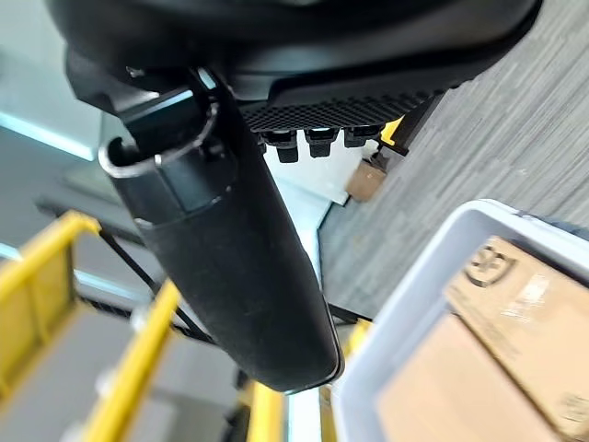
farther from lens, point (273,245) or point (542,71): point (542,71)
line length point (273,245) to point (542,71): 1.343 m
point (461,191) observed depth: 1.163 m
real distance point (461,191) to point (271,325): 1.313 m
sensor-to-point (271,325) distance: 0.073 m
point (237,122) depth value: 0.055 m
